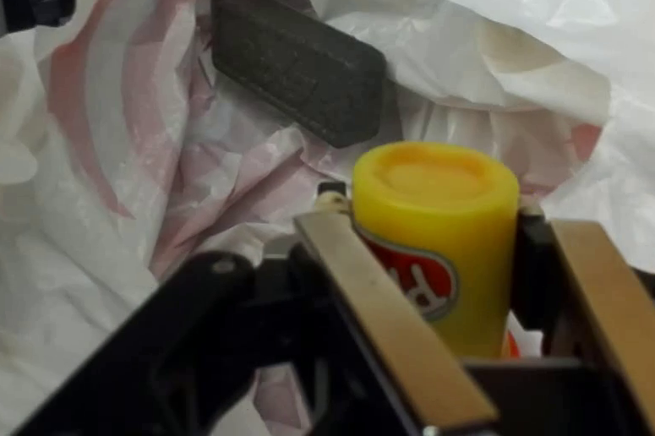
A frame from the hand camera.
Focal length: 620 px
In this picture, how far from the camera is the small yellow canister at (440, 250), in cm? ~13.1 centimeters
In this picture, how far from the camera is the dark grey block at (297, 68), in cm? ~33.1 centimeters
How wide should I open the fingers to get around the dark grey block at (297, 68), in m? ~0.056 meters
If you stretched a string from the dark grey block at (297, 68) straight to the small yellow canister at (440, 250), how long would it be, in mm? ~211 millimeters
